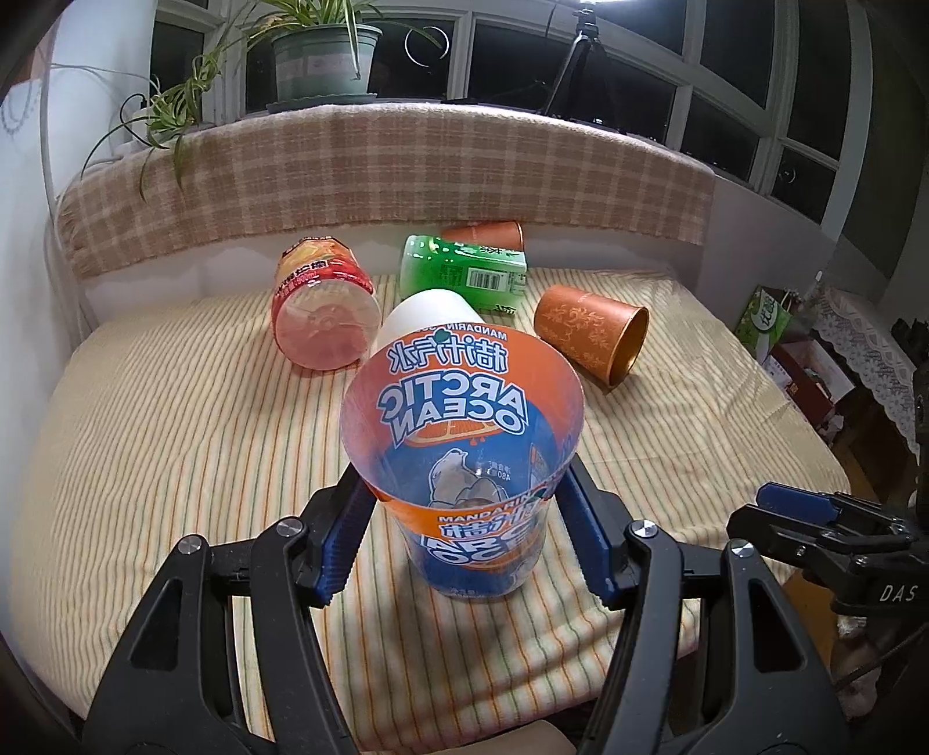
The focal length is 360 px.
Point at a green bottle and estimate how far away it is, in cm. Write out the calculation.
Pixel: (464, 273)
Opposite edges: (399, 264), (525, 284)
Size in the image = √((525 − 399)² + (284 − 264)²) = 128 px
Real size ≈ 11.7 cm
Distance = focal length × real size / size in the image = 360 × 11.7 / 128 = 32.9 cm
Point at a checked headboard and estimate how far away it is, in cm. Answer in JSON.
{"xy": [377, 174], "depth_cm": 32.3}
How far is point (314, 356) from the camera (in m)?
0.254
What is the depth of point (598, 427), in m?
0.254
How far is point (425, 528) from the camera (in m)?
0.085
